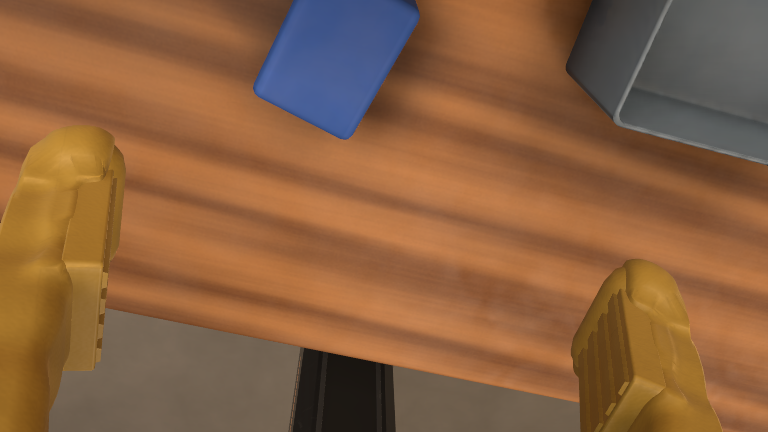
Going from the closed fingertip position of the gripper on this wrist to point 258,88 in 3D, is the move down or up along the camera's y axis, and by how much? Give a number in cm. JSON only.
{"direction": "up", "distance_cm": 6.9}

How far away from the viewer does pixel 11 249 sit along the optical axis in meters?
0.092

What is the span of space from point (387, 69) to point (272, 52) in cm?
5.5

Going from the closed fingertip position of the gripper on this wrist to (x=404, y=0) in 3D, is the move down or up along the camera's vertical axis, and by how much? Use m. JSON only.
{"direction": "up", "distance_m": 0.107}

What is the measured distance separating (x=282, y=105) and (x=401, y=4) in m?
0.075

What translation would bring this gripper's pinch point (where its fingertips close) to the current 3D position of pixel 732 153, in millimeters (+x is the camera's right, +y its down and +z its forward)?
(161, -36, 148)

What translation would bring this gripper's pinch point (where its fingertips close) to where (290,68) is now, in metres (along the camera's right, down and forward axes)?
(-0.041, -0.078, 0.163)

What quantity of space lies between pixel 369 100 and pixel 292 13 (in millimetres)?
54

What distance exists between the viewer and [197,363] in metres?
1.385

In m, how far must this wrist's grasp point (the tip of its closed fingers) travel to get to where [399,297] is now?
0.286

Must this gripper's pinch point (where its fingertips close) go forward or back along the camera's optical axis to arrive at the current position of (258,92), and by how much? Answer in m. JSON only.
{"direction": "forward", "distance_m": 0.169}

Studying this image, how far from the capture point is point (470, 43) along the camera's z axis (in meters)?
0.336

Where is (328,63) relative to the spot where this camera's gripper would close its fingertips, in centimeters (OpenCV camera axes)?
(-2.3, -8.0, 16.2)

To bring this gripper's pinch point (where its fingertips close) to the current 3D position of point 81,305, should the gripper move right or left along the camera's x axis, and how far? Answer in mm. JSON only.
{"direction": "left", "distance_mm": 42}

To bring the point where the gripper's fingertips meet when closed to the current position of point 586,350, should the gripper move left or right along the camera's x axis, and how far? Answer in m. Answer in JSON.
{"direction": "right", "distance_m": 0.048}

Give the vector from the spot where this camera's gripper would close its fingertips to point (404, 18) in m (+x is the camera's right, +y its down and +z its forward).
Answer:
(0.013, -0.099, 0.153)

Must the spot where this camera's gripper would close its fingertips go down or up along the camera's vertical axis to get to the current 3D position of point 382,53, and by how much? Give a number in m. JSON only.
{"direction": "up", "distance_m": 0.084}

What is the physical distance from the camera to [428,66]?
1.122 ft

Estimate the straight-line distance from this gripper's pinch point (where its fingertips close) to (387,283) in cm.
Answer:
27.9

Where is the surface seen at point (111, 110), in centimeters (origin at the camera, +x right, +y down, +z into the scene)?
(-15.2, -5.9, 35.0)
